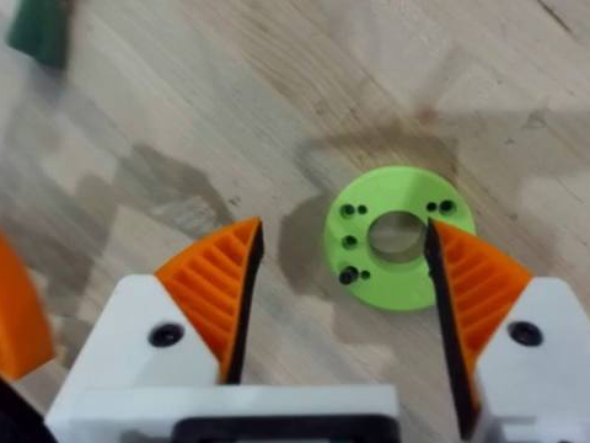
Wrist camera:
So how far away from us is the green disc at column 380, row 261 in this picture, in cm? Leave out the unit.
27.5

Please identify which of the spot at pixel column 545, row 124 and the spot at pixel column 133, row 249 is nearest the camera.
spot at pixel column 545, row 124

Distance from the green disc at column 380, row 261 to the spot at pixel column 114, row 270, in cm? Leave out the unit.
19.1

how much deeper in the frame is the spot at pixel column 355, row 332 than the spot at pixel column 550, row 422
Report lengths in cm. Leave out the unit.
20.4

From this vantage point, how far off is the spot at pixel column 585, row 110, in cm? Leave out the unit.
23.6

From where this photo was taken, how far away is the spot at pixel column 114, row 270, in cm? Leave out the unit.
33.5

